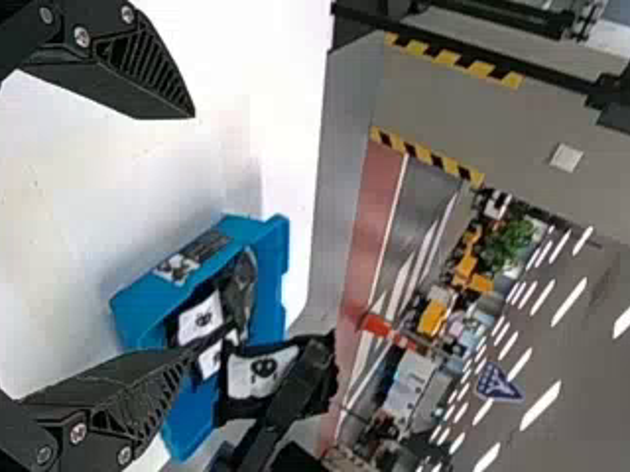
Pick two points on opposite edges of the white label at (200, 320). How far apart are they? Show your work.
True size ≈ 6.2 cm
Edge pixels: (178, 336), (220, 306)
Apparent size = √((220 - 178)² + (336 - 306)²) = 52 px
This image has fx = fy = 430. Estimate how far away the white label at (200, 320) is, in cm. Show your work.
Distance = focal length × true size / apparent size = 430 × 6.2 / 52 = 51.3 cm
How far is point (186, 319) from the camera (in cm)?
50.2
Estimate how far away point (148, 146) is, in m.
0.395
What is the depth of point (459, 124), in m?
2.468
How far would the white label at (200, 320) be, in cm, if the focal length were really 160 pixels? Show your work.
Distance = focal length × true size / apparent size = 160 × 6.2 / 52 = 19.1 cm
